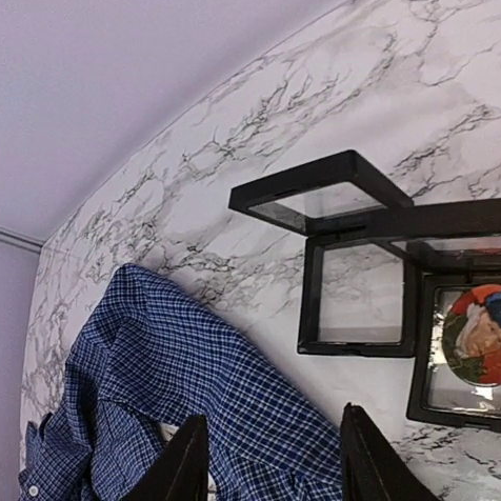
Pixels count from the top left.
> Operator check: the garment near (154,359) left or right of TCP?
Pretty sure it's left.
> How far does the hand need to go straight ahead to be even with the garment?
Roughly 0.164 m.
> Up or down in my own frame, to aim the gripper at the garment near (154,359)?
Move the gripper down.
